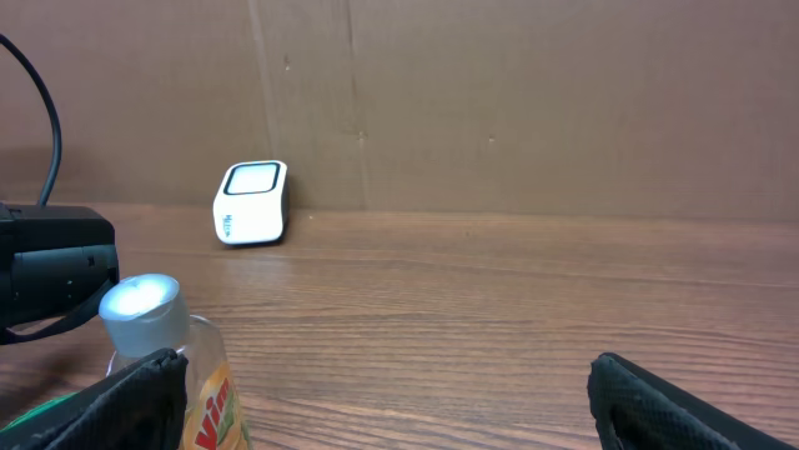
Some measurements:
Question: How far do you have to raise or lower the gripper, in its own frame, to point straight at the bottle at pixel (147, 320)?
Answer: It's 3.4 centimetres down.

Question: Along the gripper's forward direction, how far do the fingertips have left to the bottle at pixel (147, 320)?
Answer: Roughly 6.2 centimetres.

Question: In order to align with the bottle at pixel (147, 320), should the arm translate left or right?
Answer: I'm going with left.

